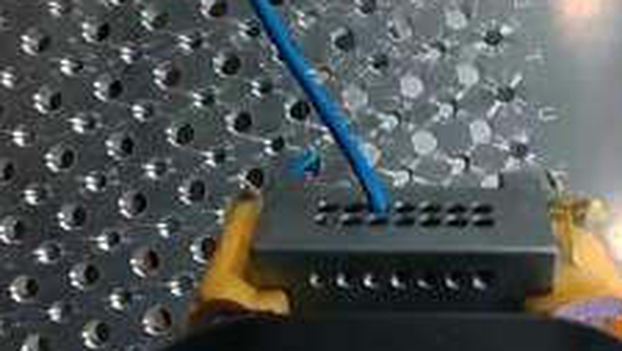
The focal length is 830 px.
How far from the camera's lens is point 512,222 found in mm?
119

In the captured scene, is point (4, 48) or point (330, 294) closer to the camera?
point (330, 294)

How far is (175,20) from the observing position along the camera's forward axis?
0.986 feet

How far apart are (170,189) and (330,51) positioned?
7.4 centimetres

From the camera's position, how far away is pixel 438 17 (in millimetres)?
293

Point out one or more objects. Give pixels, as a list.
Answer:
- black connector [396, 239]

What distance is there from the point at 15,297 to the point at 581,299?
235 millimetres

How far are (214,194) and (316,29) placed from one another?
0.225ft

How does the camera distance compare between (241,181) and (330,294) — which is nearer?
(330,294)

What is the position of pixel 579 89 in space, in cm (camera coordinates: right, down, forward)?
(9.6, -3.1, 29.0)

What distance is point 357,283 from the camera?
0.392ft

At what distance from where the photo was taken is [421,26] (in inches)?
11.55

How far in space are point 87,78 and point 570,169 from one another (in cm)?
17.3

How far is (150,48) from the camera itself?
0.30 metres

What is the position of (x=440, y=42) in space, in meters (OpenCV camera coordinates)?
(0.046, -0.047, 0.293)

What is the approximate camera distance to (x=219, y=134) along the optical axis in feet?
0.97

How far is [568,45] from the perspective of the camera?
0.29m
